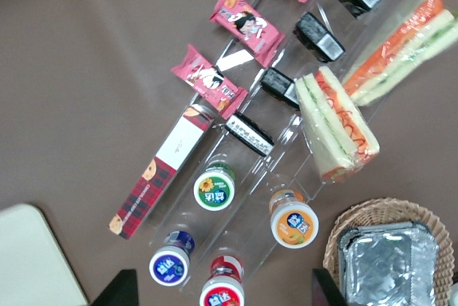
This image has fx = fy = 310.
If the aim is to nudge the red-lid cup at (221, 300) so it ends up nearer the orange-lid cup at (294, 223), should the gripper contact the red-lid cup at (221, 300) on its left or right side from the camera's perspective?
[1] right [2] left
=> 2
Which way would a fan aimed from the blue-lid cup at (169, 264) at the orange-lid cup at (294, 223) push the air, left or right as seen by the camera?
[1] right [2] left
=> 1
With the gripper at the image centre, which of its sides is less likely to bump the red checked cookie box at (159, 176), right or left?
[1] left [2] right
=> 2
